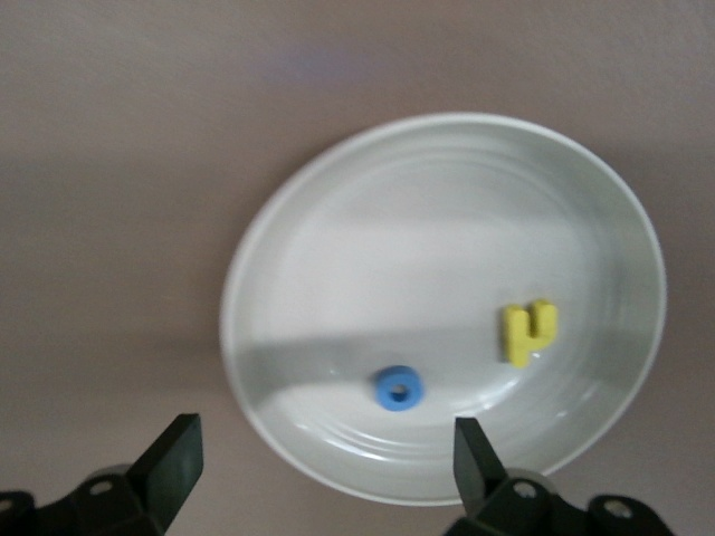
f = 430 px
- Does point (96, 371) fall at a range of less than 120 millimetres from the camera? (Y/N)
= N
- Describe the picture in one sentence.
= A white plate holding a small blue ring-shaped piece and a yellow letter-like piece sits on a brownish surface, with black gripper fingers at the bottom edge.
- So how far is point (491, 449) from point (96, 371)? Give it in millimeters. Number only.
= 203
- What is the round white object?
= A plate or shallow bowl
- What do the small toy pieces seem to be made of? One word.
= Plastic
- How far is the beige plate near (335, 223) from me, looking through this camera? Give it in millimeters. Number only.
= 195
- Camera distance of point (491, 449)? Give it in millimeters. Number only.
= 125
